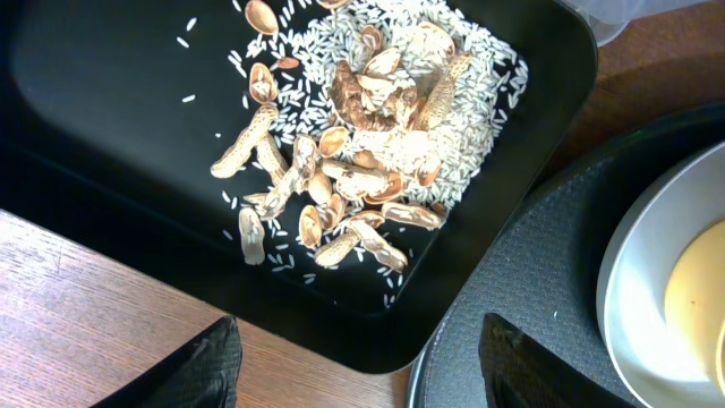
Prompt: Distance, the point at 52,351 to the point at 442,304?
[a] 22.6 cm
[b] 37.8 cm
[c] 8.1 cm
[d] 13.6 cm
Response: [a]

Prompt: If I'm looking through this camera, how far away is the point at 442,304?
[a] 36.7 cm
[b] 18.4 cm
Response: [b]

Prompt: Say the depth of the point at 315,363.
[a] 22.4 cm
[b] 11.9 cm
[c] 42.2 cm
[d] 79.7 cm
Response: [a]

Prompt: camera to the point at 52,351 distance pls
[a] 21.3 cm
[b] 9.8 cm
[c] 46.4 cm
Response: [a]

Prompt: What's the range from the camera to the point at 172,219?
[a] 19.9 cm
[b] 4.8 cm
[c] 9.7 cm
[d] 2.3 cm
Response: [a]

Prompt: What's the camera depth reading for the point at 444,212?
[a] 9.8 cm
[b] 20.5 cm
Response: [b]

